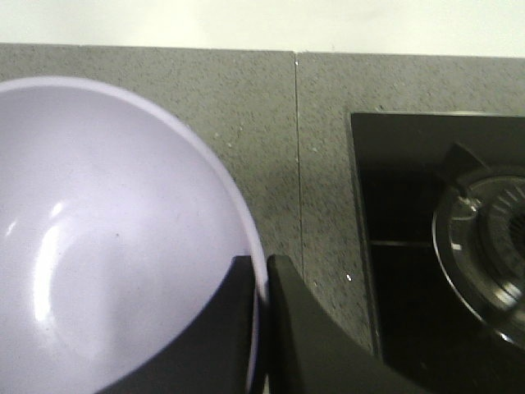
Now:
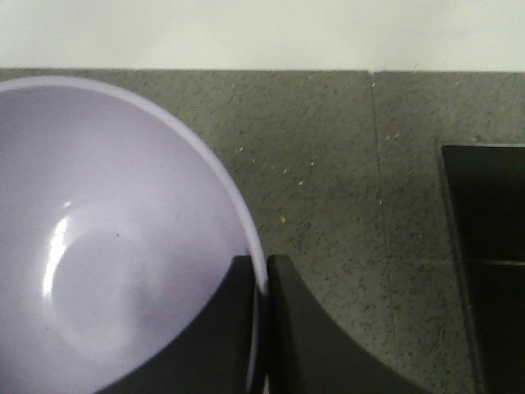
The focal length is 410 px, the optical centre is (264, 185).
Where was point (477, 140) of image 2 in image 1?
[380, 109]
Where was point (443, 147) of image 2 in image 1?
[351, 114]
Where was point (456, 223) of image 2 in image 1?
[358, 175]
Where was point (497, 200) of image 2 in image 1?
[392, 156]
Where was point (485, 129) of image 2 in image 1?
[387, 100]
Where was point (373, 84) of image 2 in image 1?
[297, 63]
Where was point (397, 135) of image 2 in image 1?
[314, 105]
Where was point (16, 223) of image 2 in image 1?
out of view
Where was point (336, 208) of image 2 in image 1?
[259, 164]
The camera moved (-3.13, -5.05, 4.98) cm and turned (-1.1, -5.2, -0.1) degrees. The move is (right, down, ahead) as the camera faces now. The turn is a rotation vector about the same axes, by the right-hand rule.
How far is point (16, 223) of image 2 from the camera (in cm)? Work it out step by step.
Match in image 1: out of view, so can't triangulate
Estimated depth ≈ 15.3 cm
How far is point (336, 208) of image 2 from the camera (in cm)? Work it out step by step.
Match in image 1: (259, 164)
Lens distortion: small
Without the rotation = (259, 164) rotated by (1.1, 5.2, 0.1) degrees = (296, 156)
Shift in y = 156 − 208 = -52 px
Pixels from centre = 156 − 185 = -29 px
Depth = (focal length × move down − pixels from centre × move ahead) / shift = (410 × (-5.05) − (-29) × 4.98) / (-52) = (-2070.5 − (-144.42)) / (-52) = -1926.08 / (-52) = 37.0 cm
